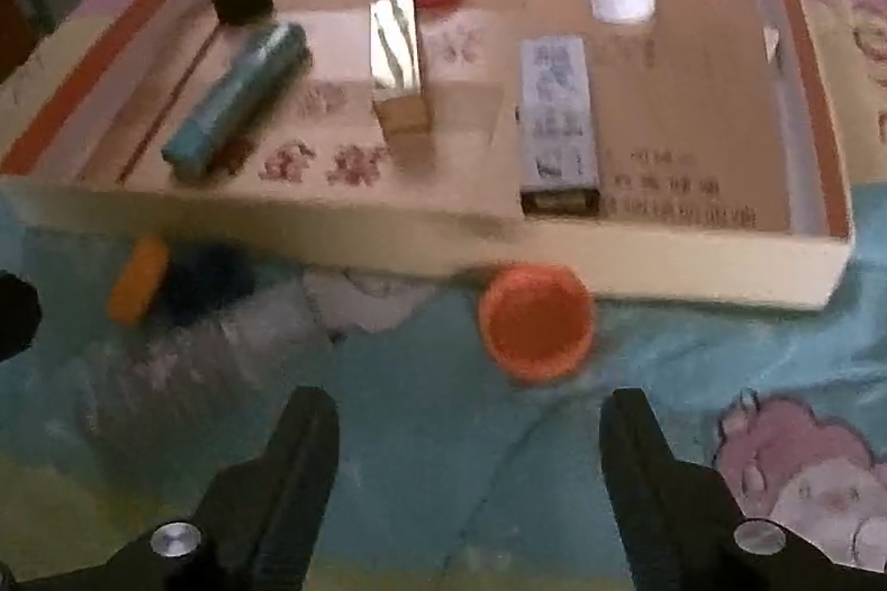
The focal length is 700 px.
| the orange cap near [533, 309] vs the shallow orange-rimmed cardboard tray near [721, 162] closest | orange cap |
